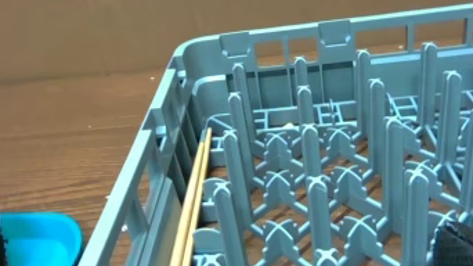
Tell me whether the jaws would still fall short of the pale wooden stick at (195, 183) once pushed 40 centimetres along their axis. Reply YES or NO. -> NO
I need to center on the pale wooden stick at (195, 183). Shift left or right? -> left
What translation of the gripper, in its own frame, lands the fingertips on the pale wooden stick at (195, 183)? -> left 1.8 centimetres, then down 14.9 centimetres, then forward 21.5 centimetres
